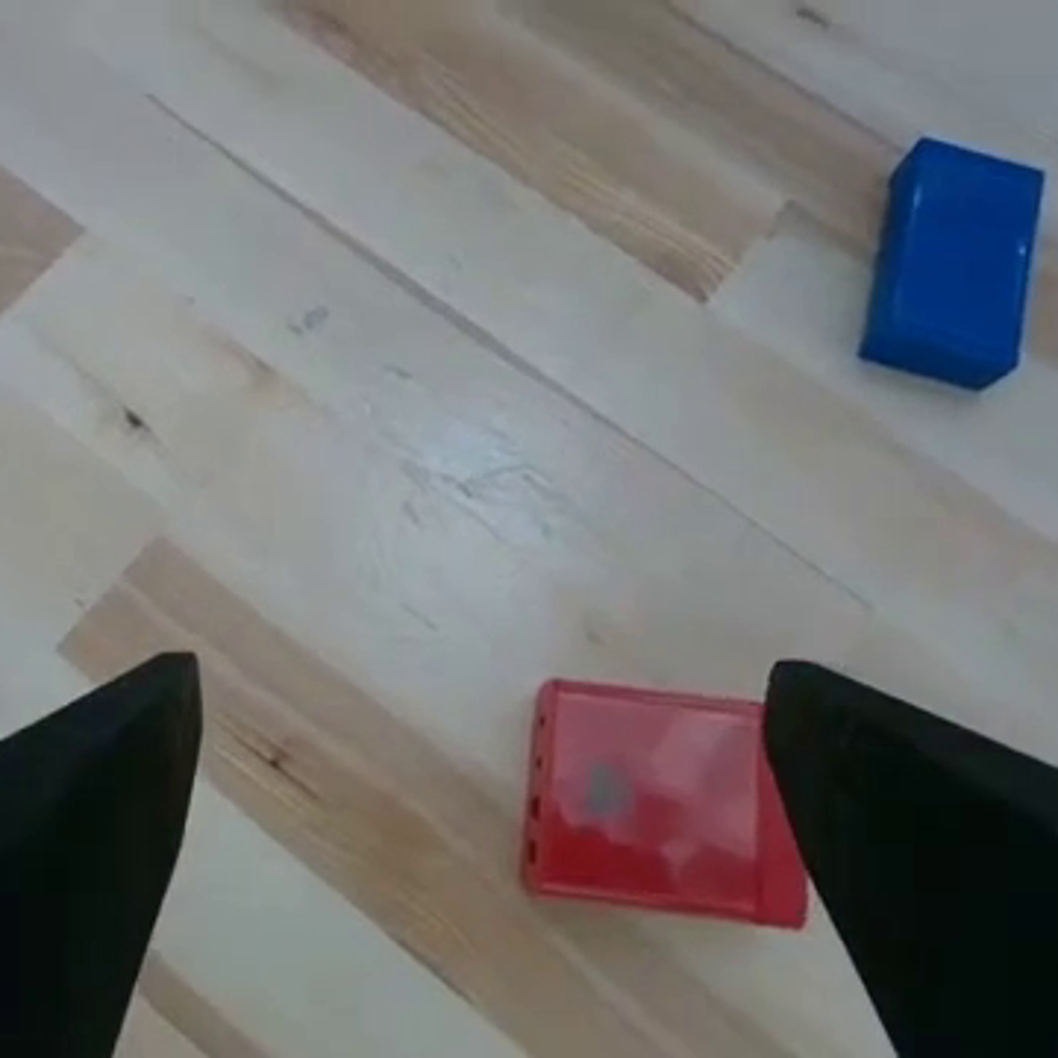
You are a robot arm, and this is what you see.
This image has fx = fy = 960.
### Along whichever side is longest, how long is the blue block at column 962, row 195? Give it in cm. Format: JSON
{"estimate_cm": 6.2}

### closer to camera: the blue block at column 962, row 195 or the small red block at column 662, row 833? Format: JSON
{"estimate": "small red block"}

